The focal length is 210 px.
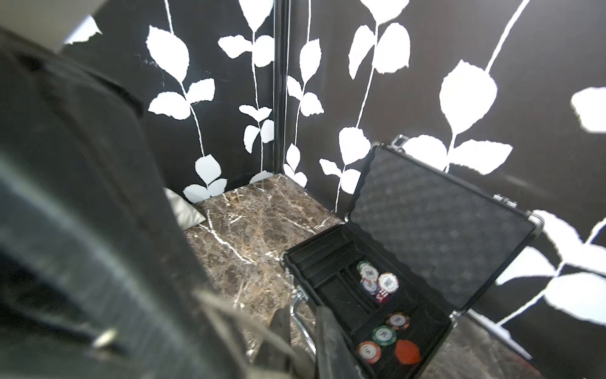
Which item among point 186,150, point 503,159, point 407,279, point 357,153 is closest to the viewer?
point 503,159

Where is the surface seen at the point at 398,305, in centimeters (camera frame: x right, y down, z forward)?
(19.7, 20.7, 42.4)

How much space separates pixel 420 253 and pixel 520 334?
22.5cm

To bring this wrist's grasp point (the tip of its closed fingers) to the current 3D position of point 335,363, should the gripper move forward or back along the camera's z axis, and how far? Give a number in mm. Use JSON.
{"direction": "back", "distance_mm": 33}

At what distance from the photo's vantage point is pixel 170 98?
0.523 m

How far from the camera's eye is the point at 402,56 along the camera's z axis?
40.9cm

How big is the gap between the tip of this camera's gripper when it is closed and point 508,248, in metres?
0.395

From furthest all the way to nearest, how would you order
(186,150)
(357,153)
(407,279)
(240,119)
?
(240,119), (186,150), (357,153), (407,279)

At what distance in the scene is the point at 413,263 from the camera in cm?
45.0

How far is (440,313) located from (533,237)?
19.5 cm

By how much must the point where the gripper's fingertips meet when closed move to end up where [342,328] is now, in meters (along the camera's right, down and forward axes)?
(0.076, 0.173, 0.286)

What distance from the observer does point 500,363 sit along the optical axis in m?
0.371

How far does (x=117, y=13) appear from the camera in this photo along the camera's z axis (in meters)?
0.410

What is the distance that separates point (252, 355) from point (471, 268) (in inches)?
15.62

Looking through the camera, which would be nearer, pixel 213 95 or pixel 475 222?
pixel 475 222

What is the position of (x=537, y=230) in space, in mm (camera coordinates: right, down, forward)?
(332, 45, 296)

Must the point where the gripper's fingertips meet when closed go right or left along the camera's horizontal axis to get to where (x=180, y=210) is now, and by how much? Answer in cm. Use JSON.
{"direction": "left", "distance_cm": 28.9}

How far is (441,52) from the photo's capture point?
364mm

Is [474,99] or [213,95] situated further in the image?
[213,95]

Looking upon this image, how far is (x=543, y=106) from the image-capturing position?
0.977 feet

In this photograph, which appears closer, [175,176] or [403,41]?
[403,41]

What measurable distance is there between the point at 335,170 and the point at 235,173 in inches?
13.54

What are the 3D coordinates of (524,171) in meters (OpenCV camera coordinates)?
(0.353, -0.034, 0.333)

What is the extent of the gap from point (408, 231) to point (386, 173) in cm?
12.2

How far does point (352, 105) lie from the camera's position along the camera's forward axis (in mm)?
527

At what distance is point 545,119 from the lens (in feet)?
0.985

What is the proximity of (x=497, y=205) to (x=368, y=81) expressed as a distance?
330 millimetres
